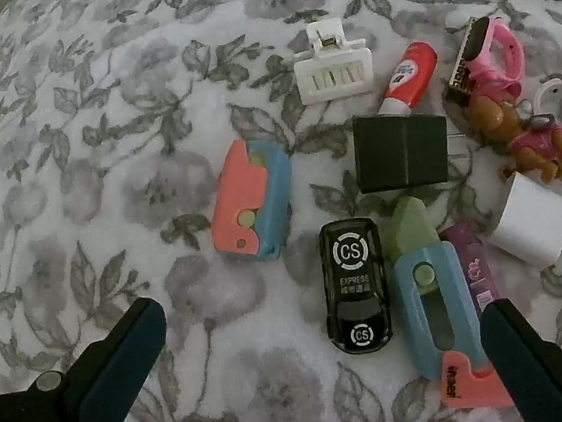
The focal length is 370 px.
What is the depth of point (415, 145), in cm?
19.9
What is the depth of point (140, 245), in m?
0.229
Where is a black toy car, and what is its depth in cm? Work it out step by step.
Location: (351, 253)
Endpoints: (347, 219), (362, 353)
Span in pixels = √((362 - 347)² + (353 - 219)²) = 135 px
True span ≈ 7.1 cm
Depth = focal length × true span / span in pixels = 370 × 7.1 / 135 = 19.5 cm
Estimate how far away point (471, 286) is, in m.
0.188
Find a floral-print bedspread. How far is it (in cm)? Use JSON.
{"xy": [57, 195], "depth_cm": 25.3}
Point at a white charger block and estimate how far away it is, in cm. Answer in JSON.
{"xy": [529, 231], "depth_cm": 18.0}
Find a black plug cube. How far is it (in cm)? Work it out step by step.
Location: (398, 152)
Endpoints: (398, 116), (404, 188)
Span in pixels = √((404 - 398)² + (188 - 116)²) = 72 px
True span ≈ 4.0 cm
Depth = focal length × true span / span in pixels = 370 × 4.0 / 72 = 20.6 cm
